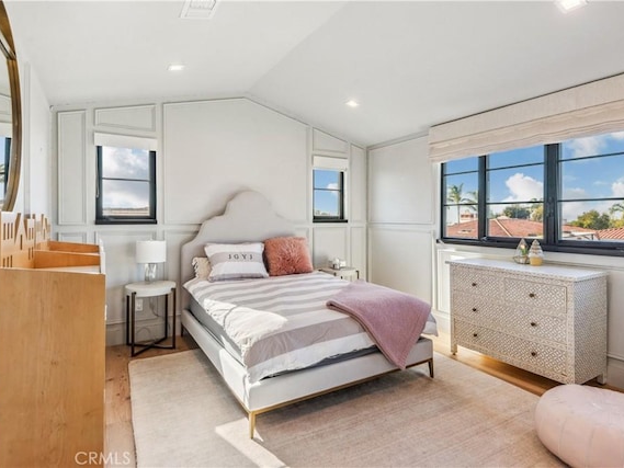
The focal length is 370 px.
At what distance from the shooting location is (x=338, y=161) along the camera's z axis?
5004 mm

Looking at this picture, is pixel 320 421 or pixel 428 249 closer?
pixel 320 421

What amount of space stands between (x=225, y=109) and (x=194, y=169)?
799mm

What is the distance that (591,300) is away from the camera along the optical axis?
8.62ft

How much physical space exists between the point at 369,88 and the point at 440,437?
2.98 meters

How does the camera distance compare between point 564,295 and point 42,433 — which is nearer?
point 42,433

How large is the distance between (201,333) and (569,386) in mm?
2621

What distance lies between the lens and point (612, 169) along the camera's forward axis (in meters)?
2.78

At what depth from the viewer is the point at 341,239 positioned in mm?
5069

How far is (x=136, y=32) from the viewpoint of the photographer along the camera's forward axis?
236cm

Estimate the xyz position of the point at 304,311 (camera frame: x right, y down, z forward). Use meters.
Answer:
(-0.05, 0.53, 2.53)

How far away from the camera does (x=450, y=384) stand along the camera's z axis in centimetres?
277

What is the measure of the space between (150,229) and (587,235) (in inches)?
159

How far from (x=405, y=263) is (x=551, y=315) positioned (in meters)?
2.10

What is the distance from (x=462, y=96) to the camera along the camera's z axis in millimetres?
3307

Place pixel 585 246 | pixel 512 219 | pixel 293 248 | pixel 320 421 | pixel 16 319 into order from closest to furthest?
pixel 16 319, pixel 320 421, pixel 585 246, pixel 512 219, pixel 293 248

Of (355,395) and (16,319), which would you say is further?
(355,395)

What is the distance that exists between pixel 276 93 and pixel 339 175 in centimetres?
148

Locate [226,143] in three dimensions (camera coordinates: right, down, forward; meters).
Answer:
(-0.98, -1.05, 4.28)

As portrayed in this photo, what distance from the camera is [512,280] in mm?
2897

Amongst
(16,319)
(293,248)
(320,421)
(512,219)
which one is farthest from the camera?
(293,248)

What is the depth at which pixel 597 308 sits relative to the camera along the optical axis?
105 inches

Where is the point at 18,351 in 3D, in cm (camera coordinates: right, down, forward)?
(-99, 40, 127)
